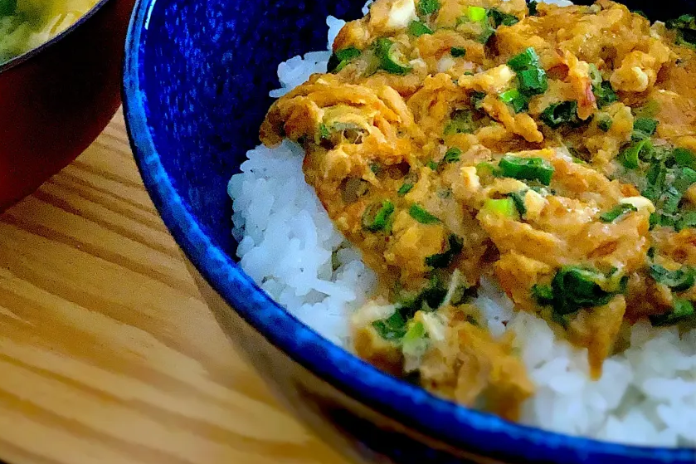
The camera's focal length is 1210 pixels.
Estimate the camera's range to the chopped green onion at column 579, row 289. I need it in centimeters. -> 23.3 centimeters
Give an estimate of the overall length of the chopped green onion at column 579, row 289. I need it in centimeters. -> 1.8 centimeters
